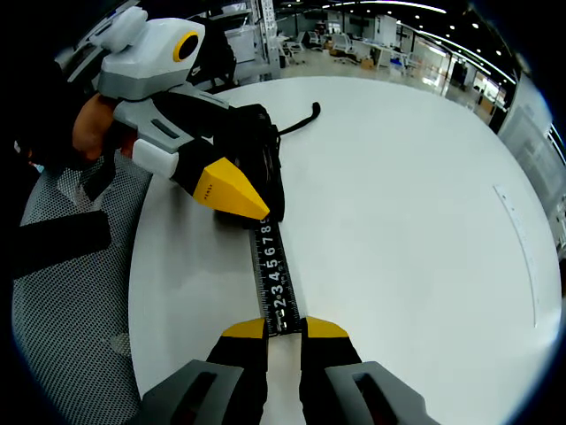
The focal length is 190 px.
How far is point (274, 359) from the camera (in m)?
0.109
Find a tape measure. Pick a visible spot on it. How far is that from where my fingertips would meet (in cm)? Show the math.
Where the fingertips would meet: pixel (291, 310), depth ≈ 12.5 cm
Tape measure: pixel (276, 294), depth ≈ 11.4 cm
Ahead = object depth - fingertip depth = 11.4 - 12.5 = -1.1 cm
Right of the fingertips ≈ -1.0 cm
Down from the fingertips ≈ -1.8 cm
Straight-line distance = sqrt(ahead^2 + right^2 + down^2) = sqrt((-1.1)^2 + (-1.0)^2 + (-1.8)^2) = 2.3 cm
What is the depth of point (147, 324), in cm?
12.3
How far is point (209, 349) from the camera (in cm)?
11.4
